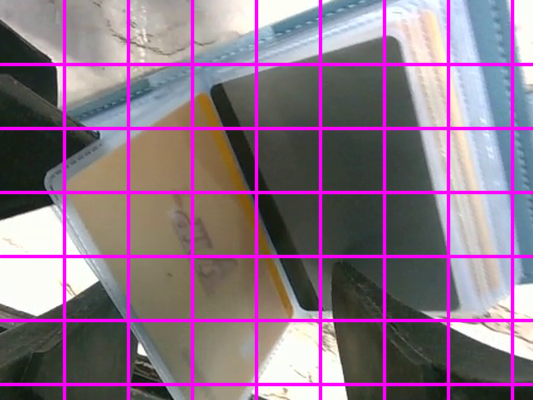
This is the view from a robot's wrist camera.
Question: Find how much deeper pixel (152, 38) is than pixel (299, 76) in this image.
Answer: 24 millimetres

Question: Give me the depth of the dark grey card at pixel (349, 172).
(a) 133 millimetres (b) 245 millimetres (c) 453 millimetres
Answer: (a) 133 millimetres

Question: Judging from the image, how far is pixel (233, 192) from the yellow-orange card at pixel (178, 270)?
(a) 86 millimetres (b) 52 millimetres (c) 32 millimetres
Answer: (c) 32 millimetres

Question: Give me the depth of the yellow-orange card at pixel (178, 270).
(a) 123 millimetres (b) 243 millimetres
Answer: (a) 123 millimetres

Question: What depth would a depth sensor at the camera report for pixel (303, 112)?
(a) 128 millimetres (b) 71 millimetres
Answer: (a) 128 millimetres

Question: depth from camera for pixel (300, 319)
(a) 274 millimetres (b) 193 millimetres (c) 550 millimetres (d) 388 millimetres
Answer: (b) 193 millimetres

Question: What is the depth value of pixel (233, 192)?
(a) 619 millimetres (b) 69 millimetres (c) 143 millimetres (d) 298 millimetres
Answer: (c) 143 millimetres

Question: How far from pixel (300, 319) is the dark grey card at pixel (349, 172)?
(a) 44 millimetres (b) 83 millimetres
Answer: (b) 83 millimetres

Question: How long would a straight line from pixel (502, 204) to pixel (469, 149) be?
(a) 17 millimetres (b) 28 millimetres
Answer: (b) 28 millimetres

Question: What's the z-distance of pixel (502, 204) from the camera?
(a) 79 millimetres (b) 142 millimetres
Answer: (b) 142 millimetres

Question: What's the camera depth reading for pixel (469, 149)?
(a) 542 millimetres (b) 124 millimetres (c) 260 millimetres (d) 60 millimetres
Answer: (b) 124 millimetres

